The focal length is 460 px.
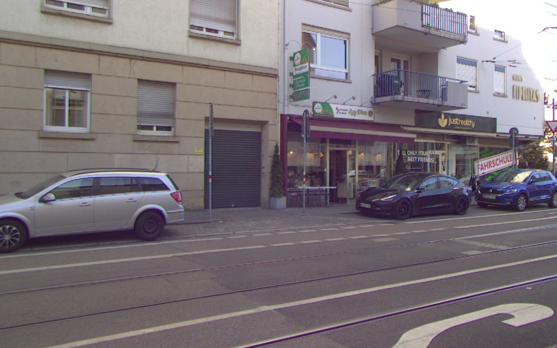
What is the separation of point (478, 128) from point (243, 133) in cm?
1297

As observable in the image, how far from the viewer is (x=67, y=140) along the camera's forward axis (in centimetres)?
1313

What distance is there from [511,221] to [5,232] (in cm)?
1181

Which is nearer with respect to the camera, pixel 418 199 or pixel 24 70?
pixel 24 70

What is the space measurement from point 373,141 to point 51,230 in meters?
13.9

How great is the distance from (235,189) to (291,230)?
18.1 ft

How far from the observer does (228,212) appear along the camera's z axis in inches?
557

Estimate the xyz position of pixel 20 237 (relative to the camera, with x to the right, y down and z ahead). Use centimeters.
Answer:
(-520, 123, 968)

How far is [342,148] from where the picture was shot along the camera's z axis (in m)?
22.9

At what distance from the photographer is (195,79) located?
14974 millimetres

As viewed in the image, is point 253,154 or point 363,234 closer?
point 363,234

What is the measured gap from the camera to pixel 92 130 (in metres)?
13.4

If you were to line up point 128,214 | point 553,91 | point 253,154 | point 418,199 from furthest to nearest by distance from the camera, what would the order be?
point 553,91 → point 253,154 → point 418,199 → point 128,214

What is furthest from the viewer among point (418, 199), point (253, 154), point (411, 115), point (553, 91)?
point (553, 91)

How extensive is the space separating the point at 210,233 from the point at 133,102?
528 centimetres

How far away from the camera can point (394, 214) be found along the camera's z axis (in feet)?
48.0

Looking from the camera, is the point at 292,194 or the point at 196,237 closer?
the point at 196,237

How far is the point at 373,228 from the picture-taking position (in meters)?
11.4

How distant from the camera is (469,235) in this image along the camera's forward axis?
32.0 ft

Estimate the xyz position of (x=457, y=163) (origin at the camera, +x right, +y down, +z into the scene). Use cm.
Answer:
(985, -55, 2509)

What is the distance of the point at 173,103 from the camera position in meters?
14.7

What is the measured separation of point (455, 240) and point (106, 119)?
394 inches

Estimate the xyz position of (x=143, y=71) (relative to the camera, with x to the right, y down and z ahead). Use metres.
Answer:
(-4.07, -2.97, 14.13)
